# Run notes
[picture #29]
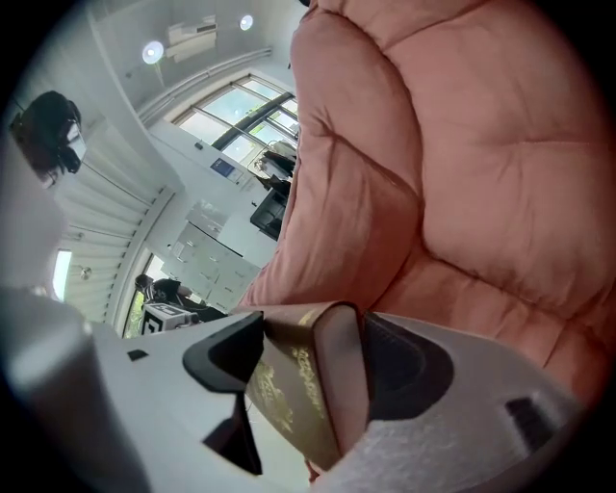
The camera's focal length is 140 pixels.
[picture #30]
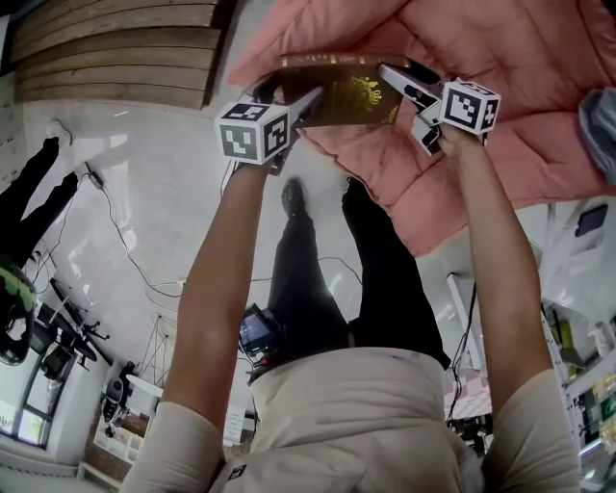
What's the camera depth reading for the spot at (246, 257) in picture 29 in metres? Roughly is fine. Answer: 2.1
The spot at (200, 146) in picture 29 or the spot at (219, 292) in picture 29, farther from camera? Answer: spot at (200, 146) in picture 29
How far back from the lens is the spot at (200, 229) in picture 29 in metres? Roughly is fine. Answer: 2.0
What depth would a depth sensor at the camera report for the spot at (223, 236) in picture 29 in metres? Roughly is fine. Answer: 2.1
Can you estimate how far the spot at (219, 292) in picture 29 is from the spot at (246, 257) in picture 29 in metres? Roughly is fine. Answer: 0.7
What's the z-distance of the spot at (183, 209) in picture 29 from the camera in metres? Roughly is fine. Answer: 2.1
